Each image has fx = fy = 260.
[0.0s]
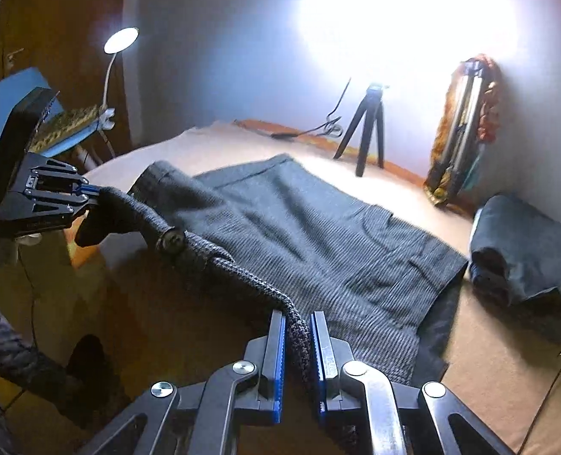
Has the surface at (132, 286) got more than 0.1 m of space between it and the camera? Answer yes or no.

Yes

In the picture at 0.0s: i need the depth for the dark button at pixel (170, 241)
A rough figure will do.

Roughly 0.14 m

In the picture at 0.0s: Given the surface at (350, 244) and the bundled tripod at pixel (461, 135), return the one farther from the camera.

The bundled tripod at pixel (461, 135)

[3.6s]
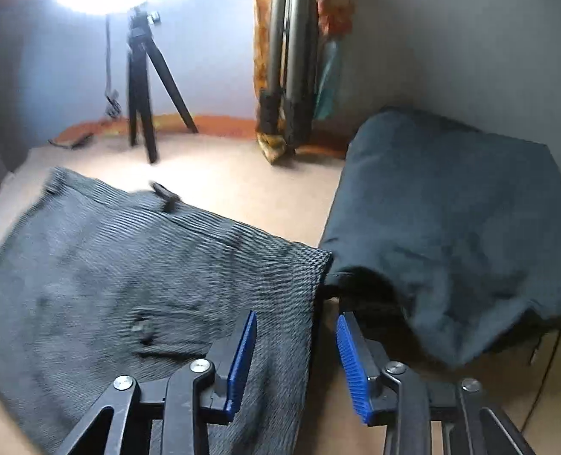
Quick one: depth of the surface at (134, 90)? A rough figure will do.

Roughly 0.26 m

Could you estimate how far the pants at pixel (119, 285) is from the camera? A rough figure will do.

Roughly 0.18 m

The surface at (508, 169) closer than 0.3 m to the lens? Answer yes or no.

Yes

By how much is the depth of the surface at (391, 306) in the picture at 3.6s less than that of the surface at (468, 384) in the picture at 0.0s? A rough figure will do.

0.04 m

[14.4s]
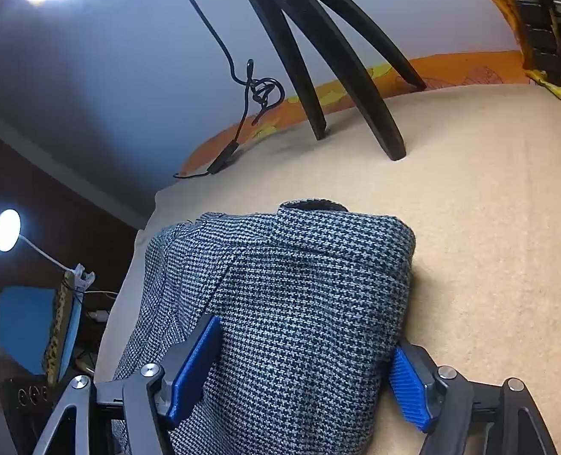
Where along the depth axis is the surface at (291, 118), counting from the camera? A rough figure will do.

Roughly 0.29 m

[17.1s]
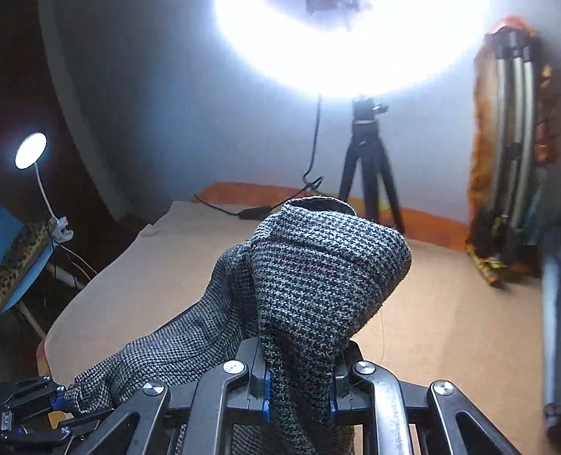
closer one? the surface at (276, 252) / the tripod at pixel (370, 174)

The surface at (276, 252)

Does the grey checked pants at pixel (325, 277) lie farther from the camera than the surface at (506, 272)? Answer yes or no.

No

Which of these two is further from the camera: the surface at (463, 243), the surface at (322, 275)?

The surface at (463, 243)

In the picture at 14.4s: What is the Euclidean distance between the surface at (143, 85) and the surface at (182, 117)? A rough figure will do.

Roughly 0.11 m

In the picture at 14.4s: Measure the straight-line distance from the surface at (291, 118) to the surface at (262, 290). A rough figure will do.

Roughly 0.24 m

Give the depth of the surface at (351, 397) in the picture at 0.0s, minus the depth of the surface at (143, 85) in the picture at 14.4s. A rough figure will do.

-0.34 m

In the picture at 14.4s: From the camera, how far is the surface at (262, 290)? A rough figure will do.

Roughly 0.11 m

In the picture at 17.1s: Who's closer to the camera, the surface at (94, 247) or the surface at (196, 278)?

The surface at (196, 278)

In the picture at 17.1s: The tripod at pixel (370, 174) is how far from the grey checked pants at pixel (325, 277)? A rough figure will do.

Roughly 0.22 m

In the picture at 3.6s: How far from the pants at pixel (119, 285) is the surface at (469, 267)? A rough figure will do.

Roughly 0.26 m

